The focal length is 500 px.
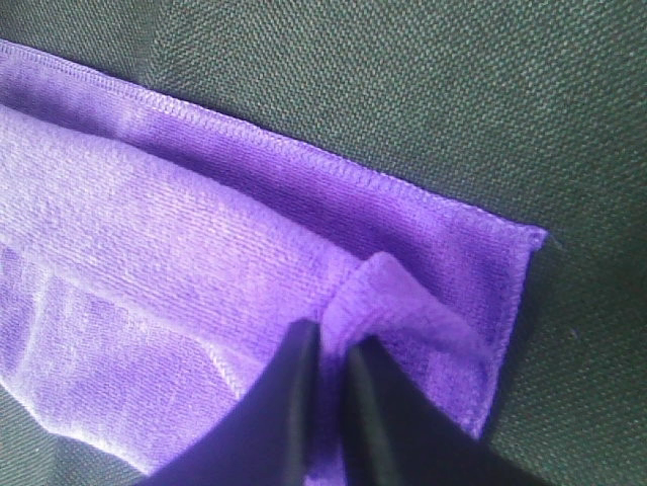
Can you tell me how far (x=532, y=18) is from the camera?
0.15 m

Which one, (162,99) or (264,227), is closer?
(264,227)

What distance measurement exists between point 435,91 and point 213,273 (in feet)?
0.28

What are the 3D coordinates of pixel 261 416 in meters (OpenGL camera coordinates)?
(-0.009, -0.029, -0.077)

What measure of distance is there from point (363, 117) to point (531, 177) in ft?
0.18

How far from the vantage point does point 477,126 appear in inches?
6.00

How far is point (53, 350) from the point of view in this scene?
191 millimetres

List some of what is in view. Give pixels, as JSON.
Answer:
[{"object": "towel", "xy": [393, 294]}]

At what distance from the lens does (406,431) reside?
72 mm

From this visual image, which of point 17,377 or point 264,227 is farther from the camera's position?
point 17,377

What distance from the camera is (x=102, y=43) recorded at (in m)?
0.20

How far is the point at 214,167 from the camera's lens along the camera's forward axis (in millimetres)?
177

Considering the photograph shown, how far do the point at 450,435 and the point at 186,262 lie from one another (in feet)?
0.32

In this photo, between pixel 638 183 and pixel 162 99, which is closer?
pixel 638 183

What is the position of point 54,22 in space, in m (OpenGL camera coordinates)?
(-0.111, 0.083, -0.210)

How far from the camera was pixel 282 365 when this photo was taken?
93mm

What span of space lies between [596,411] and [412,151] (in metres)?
0.09

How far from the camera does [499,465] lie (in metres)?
0.06
